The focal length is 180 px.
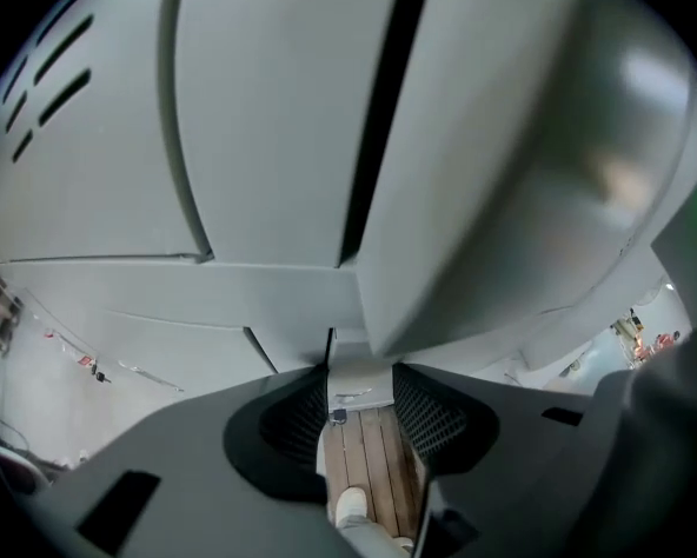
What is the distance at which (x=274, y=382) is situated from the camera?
0.214 feet

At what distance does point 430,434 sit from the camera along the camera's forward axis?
0.057 metres

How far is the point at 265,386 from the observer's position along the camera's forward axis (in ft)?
0.200

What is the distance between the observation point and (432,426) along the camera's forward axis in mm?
56

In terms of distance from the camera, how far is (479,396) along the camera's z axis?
0.045 meters

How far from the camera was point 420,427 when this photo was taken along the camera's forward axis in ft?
0.209
